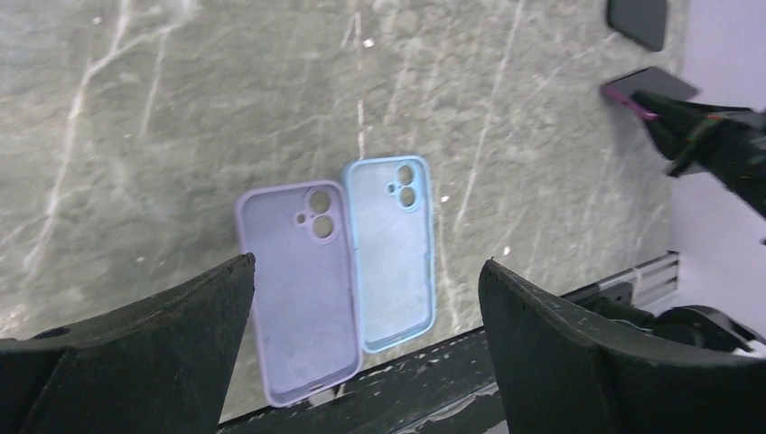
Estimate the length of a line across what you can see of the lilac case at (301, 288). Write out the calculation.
Real size ≈ 15.4 cm
Edge pixels: (286, 185), (316, 392)
Apparent size = √((316 - 286)² + (392 - 185)²) = 209 px
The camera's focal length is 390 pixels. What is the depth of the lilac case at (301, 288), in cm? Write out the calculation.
Distance from the camera = focal length · real size / apparent size = 390 · 15.4 / 209 = 28.7 cm
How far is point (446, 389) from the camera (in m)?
0.376
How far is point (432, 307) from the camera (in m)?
0.342
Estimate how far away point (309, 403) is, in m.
0.292
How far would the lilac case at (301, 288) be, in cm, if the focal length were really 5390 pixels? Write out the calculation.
Distance from the camera = focal length · real size / apparent size = 5390 · 15.4 / 209 = 397.2 cm
